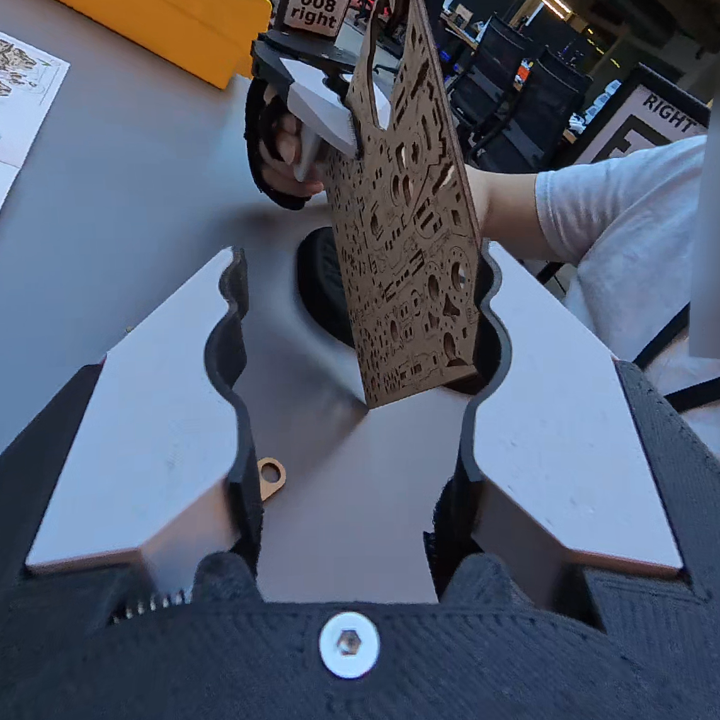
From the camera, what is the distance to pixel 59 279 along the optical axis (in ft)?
0.809

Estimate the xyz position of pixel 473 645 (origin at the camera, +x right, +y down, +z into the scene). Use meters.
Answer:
(0.011, 0.027, 0.054)

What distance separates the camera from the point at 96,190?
0.299 m

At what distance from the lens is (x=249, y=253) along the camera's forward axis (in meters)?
0.348

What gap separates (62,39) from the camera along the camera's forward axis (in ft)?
1.257

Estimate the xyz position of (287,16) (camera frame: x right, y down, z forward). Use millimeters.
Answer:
(-50, -238, 321)

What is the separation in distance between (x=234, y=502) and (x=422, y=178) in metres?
0.147

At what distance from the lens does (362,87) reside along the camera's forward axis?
0.772 feet

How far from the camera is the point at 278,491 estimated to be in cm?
24.7

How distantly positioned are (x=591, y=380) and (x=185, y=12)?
1.675 feet

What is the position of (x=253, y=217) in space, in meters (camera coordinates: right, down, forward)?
(-0.082, -0.113, 0.380)

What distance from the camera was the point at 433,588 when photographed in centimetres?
26.6

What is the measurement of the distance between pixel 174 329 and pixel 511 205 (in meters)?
0.519

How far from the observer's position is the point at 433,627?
5.6cm

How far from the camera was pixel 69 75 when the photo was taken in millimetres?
357
